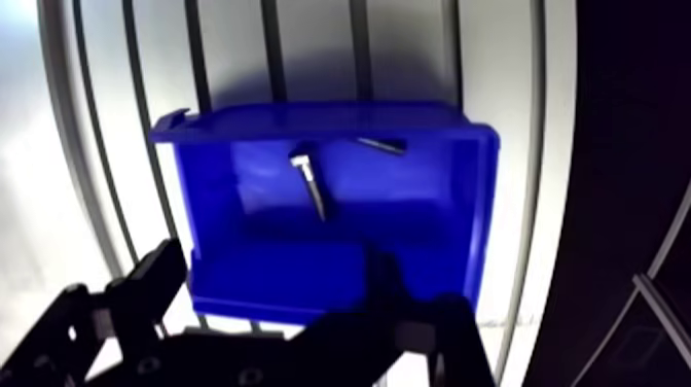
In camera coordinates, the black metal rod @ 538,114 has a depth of 21 cm.
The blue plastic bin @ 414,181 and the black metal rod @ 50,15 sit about 29 cm from each other.
